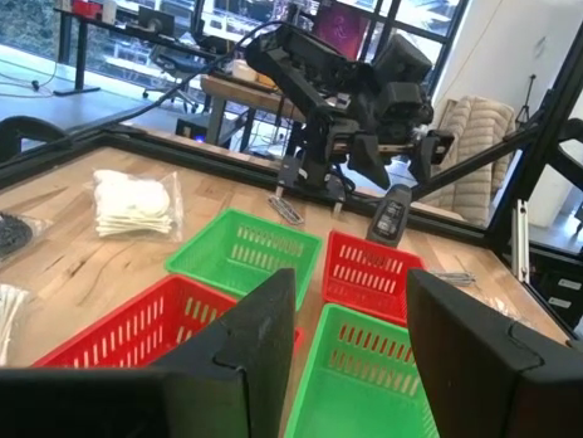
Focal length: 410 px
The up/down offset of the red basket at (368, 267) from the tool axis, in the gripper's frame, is 17.7 centimeters down.
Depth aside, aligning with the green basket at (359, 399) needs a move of 2.2 centimeters right and 19.5 centimeters down.
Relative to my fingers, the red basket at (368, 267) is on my right.
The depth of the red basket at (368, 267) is 50.5 centimeters.
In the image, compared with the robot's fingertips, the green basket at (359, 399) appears lower.
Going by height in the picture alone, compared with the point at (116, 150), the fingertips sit lower.
